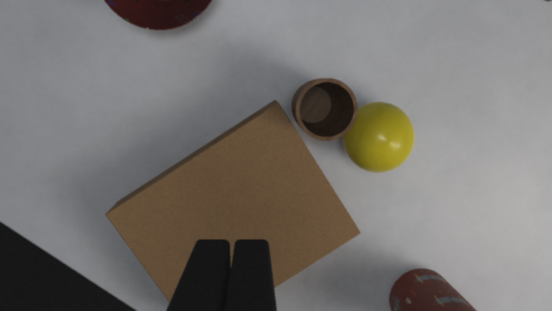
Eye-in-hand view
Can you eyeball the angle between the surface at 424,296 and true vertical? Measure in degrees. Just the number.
0
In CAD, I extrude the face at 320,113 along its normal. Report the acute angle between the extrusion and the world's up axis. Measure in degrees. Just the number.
1
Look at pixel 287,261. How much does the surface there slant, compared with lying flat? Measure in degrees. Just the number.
0
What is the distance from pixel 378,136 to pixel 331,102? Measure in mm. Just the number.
73
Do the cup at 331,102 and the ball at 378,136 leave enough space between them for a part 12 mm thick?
no
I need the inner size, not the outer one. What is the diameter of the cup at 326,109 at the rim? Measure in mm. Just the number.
45
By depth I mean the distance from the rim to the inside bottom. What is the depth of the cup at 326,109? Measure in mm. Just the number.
80
